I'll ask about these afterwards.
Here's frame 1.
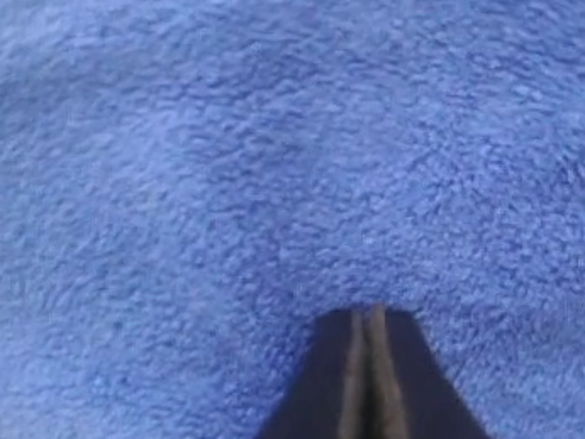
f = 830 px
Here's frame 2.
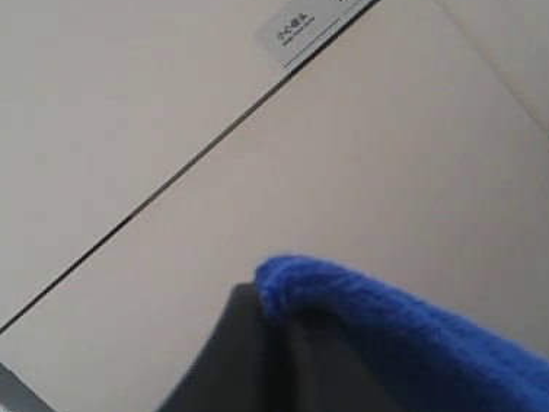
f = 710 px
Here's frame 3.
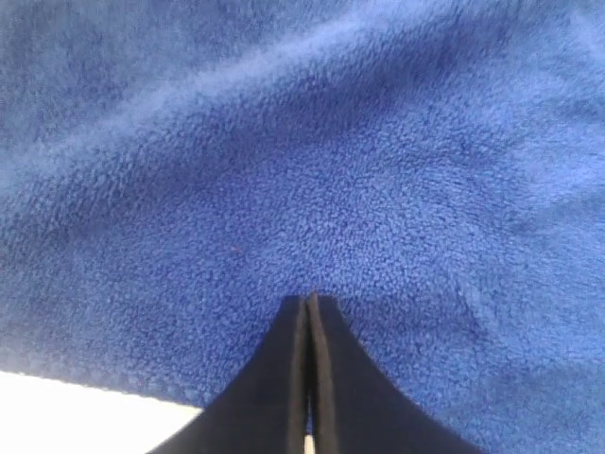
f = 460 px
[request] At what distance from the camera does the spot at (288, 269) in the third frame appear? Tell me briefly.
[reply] 12.5 cm from the camera.
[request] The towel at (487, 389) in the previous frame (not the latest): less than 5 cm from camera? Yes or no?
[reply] No
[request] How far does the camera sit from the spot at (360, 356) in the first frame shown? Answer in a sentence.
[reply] That's 10.1 cm.
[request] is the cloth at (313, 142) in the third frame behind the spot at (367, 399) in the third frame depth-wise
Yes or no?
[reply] Yes
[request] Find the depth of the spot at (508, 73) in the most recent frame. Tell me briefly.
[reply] 14.0 cm from the camera.
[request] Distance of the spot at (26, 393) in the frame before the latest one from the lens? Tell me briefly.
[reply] 106.8 cm or so.
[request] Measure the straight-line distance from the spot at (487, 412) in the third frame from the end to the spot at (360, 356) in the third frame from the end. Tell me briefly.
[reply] About 2.9 cm apart.
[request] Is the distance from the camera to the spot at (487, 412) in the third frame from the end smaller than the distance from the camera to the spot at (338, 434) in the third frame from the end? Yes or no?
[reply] No
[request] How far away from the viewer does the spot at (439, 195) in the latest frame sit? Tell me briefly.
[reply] Somewhere near 13.2 cm.
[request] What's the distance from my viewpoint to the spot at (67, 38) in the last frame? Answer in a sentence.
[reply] I'd say 12.7 cm.
